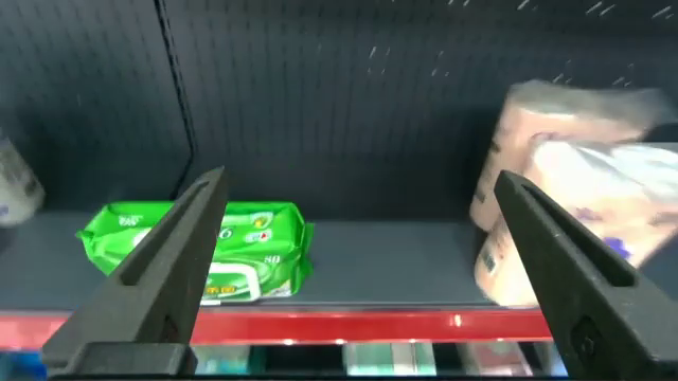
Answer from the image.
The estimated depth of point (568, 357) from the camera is 89 mm.
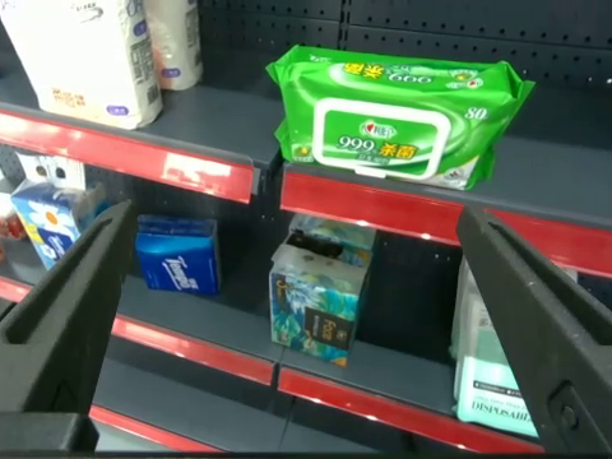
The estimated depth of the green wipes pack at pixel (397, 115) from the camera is 360 mm.
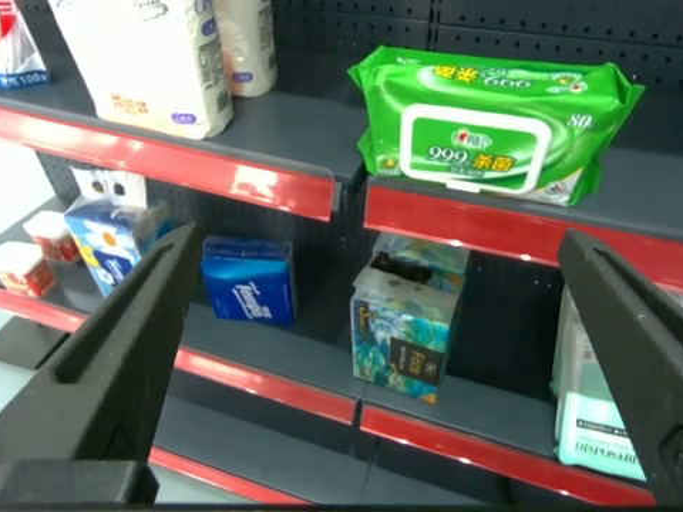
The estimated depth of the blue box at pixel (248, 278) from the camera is 741 mm.
